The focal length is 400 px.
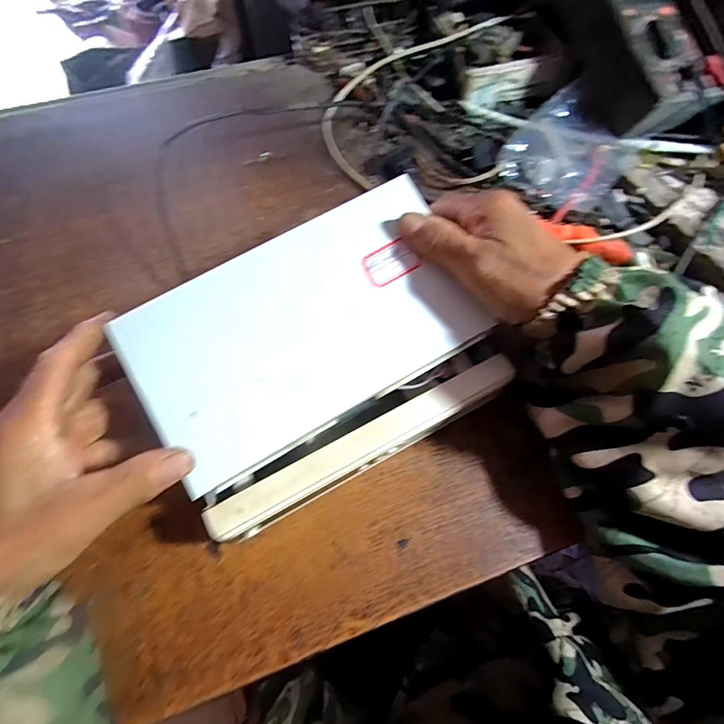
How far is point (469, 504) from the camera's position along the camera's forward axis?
27.2 cm

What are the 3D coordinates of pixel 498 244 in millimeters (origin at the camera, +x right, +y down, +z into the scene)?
(80, -69, 232)

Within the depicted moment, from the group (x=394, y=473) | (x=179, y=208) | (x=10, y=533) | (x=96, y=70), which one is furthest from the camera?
(x=96, y=70)

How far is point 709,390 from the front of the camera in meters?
0.191

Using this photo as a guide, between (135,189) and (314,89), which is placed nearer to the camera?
(135,189)

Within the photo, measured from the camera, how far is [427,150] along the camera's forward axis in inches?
16.51

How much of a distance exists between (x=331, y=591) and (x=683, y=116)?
1.702 ft

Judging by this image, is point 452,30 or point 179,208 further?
point 452,30

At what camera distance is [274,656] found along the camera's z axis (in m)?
0.235

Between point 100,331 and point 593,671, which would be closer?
point 100,331

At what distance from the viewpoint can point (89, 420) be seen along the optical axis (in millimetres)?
262

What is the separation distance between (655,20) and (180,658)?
0.670m

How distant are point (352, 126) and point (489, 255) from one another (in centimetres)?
31.7

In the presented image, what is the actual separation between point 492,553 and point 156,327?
26.1 centimetres

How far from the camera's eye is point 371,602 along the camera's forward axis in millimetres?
247

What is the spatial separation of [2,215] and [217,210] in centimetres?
20.4

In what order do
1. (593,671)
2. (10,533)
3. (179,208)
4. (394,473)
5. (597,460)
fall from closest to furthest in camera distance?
(10,533) < (597,460) < (394,473) < (179,208) < (593,671)

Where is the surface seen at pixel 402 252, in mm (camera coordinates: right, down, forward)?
(27, -73, 264)

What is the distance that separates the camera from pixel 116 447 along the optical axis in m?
0.273

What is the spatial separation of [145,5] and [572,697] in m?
2.784

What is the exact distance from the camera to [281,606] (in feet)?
0.799

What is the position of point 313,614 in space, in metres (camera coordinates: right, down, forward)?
(-0.030, 0.154, 0.242)

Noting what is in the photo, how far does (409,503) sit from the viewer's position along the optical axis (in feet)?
0.890
